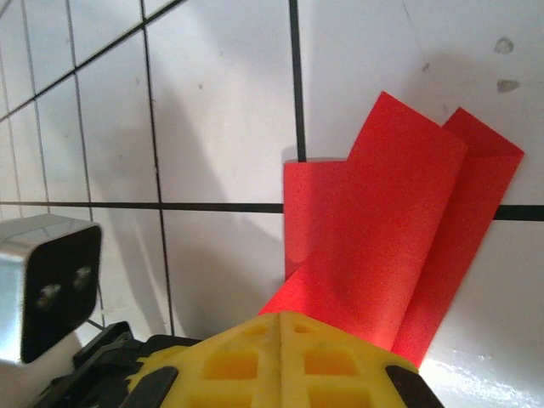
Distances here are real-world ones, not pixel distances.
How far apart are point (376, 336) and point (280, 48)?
106 millimetres

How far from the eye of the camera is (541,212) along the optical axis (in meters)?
0.081

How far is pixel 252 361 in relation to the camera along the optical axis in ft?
0.225

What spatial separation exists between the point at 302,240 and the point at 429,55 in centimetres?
7.3

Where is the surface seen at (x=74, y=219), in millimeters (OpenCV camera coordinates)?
(-82, 5, 139)

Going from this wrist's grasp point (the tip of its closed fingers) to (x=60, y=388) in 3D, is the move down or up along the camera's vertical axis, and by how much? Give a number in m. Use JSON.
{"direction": "down", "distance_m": 0.037}

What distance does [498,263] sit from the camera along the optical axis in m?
0.088

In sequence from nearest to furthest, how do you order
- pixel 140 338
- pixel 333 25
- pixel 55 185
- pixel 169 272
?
pixel 333 25, pixel 169 272, pixel 140 338, pixel 55 185

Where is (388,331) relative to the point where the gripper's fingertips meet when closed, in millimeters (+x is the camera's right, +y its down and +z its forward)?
(35, 4, 11)

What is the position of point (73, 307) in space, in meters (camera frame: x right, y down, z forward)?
(-0.081, 0.041, 0.136)

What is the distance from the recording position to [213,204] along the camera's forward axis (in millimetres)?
160

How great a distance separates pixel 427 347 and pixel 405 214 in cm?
4.2

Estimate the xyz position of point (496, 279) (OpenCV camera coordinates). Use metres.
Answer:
(0.060, 0.019, 0.088)

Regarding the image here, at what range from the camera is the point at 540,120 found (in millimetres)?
79

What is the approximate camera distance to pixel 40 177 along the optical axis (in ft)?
1.073

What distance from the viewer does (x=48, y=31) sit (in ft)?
0.893

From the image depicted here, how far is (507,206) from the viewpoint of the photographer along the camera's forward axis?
8.5 cm

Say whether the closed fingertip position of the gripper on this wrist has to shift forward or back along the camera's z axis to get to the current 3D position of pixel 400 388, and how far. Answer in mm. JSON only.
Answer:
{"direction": "back", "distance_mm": 37}

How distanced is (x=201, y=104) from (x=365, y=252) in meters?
0.103

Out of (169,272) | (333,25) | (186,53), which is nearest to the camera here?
(333,25)

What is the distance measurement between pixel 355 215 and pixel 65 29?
269mm

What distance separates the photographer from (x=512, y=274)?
0.086 meters

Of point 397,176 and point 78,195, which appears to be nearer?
point 397,176

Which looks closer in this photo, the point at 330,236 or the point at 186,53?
the point at 330,236

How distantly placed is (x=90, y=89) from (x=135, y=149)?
0.072 meters

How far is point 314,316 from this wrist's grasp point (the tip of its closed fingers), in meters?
0.032

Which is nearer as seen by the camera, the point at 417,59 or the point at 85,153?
the point at 417,59
